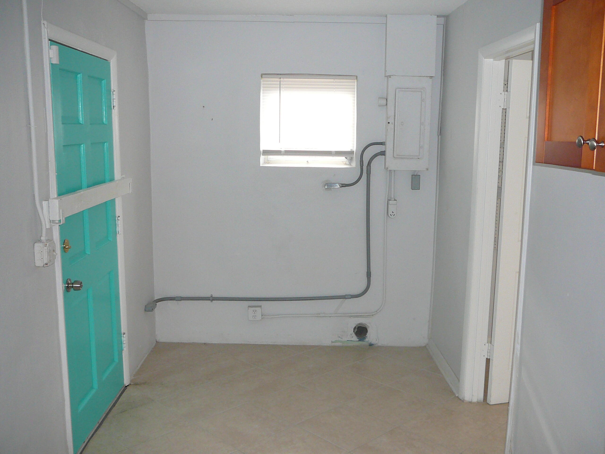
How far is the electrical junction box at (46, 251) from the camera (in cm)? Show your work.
Endpoints: (45, 240), (45, 266)
True size ≈ 11.6 cm
Size in the image = 266 - 240 = 26 px
Focal length ≈ 610 px
Distance = focal length × true size / size in the image = 610 × 11.6 / 26 = 272.2 cm
